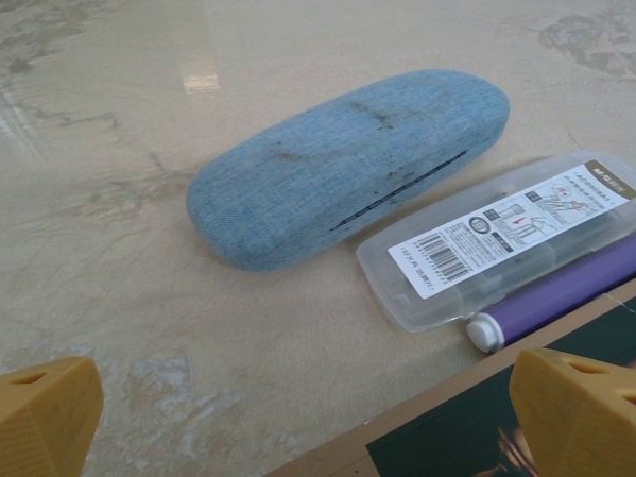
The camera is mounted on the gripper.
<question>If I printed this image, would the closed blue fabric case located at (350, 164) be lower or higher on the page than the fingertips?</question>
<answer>Higher</answer>
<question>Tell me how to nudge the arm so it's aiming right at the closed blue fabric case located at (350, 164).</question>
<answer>19mm to the right and 20mm up</answer>
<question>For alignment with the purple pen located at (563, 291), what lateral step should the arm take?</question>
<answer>97mm to the right</answer>
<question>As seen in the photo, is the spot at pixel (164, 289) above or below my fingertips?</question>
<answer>Above</answer>
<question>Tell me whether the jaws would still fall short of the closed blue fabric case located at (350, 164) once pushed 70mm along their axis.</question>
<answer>Yes</answer>
